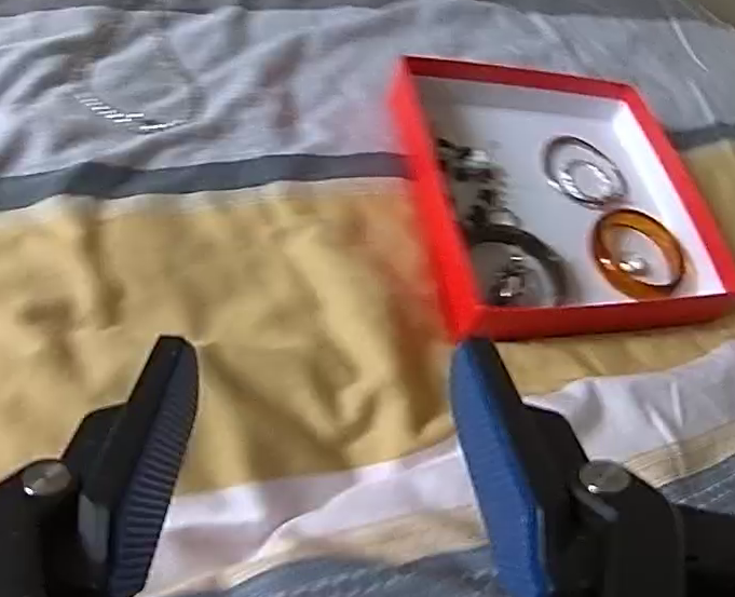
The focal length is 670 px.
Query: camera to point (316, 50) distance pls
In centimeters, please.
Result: 47.5 cm or so.
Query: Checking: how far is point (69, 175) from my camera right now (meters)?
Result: Looks like 0.339 m.
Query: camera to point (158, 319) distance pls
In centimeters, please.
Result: 30.6 cm from the camera.
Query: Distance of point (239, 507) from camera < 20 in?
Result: yes
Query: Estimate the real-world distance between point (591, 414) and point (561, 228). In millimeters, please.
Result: Close to 151 mm.
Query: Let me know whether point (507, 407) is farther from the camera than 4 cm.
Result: yes
